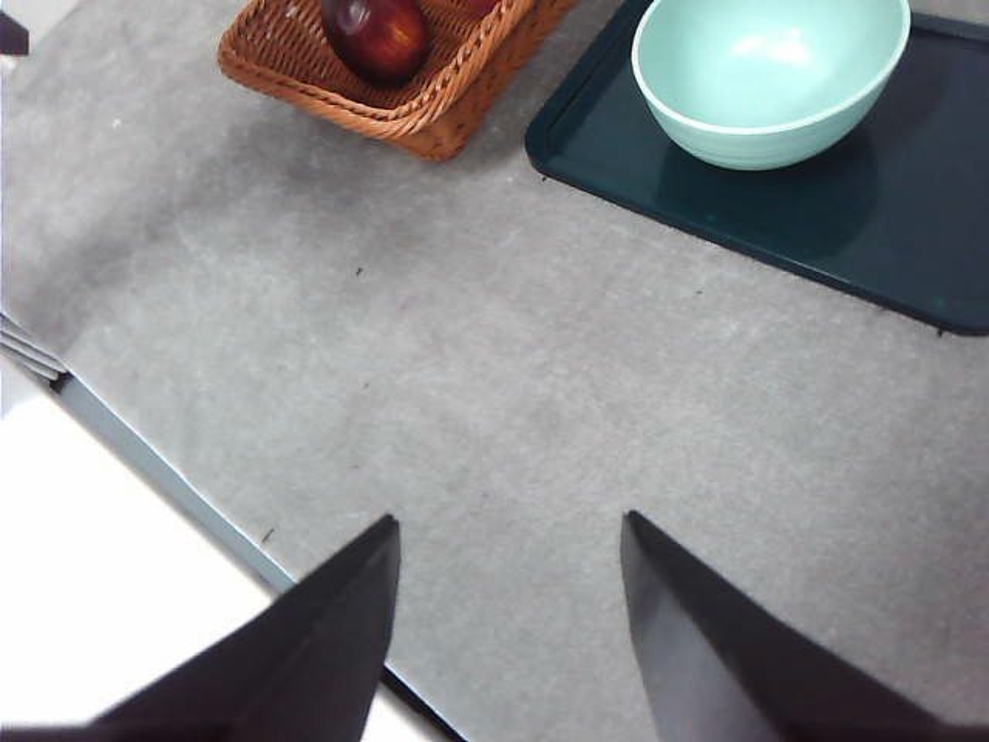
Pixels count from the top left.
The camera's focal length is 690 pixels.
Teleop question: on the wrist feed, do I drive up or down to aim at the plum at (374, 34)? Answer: Up, as the camera sees it.
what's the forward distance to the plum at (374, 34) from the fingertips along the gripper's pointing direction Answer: Around 0.362 m to go.
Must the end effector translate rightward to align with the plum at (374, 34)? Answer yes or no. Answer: no
